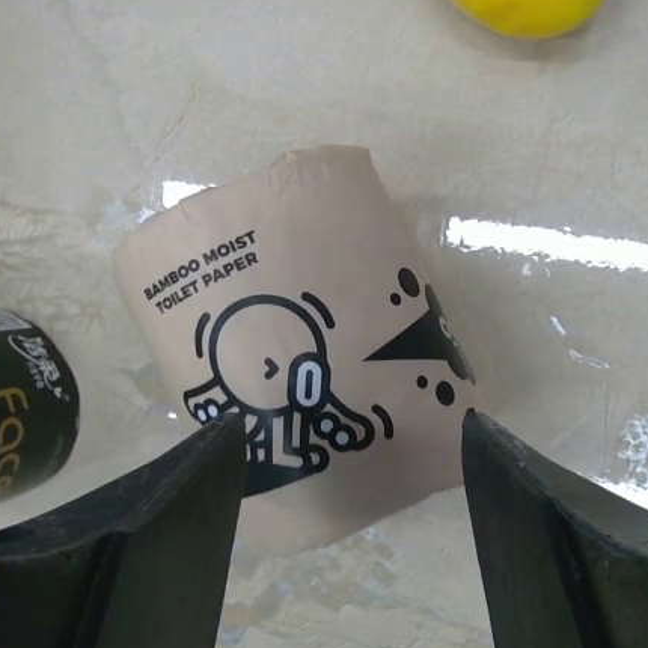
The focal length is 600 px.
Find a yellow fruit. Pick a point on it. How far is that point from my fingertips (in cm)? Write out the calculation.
Where the fingertips would meet: pixel (351, 424), depth ≈ 14.9 cm
Yellow fruit: pixel (511, 8), depth ≈ 20.9 cm
Forward = object depth - fingertip depth = 20.9 - 14.9 = 6.0 cm
Right of the fingertips ≈ 5.6 cm
Down from the fingertips ≈ -14.0 cm
Straight-line distance = sqrt(forward^2 + right^2 + down^2) = sqrt(6.0^2 + 5.6^2 + (-14.0)^2) = 16.2 cm
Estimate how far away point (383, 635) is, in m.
0.287
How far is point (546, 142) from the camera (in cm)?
24.5
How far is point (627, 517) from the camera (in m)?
0.083
